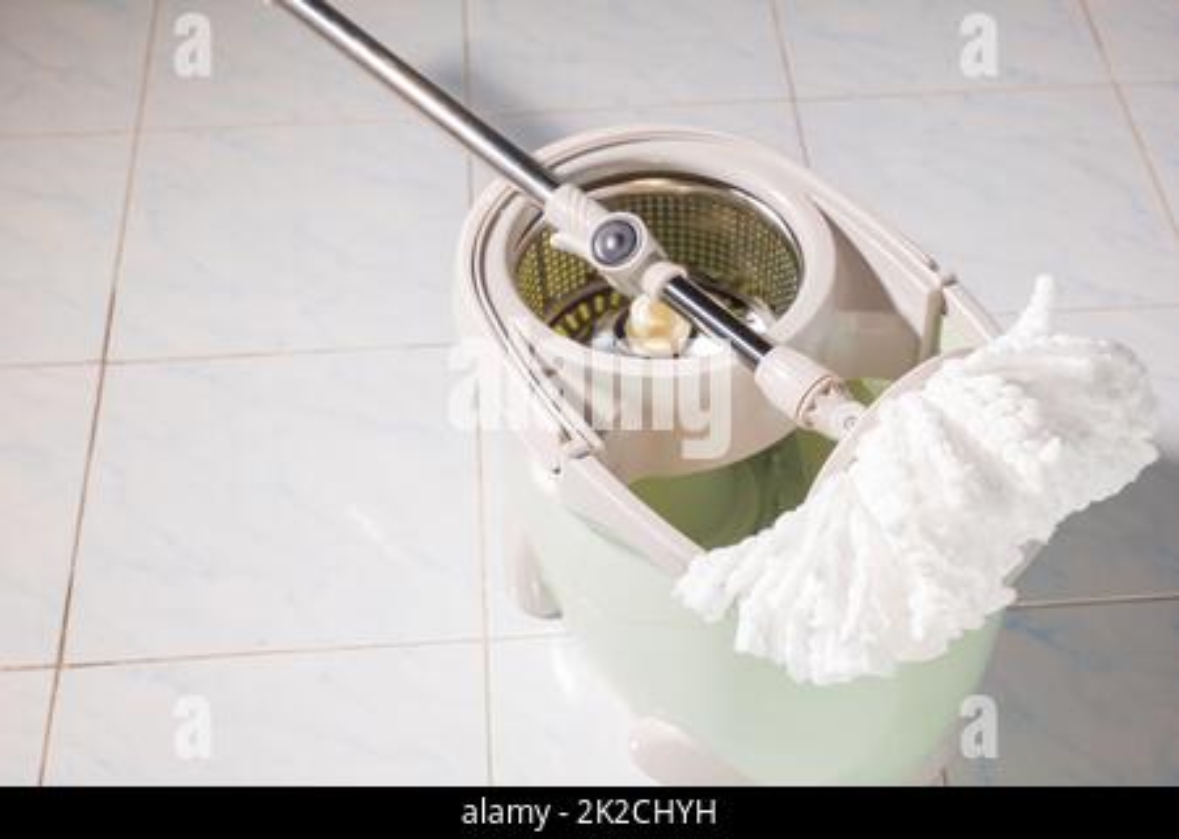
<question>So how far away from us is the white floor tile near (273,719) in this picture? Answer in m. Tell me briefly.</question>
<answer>It's 1.71m away.</answer>
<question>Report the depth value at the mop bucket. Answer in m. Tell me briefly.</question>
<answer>1.63m or so.</answer>
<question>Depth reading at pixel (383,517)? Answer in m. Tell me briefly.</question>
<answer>1.82m, roughly.</answer>
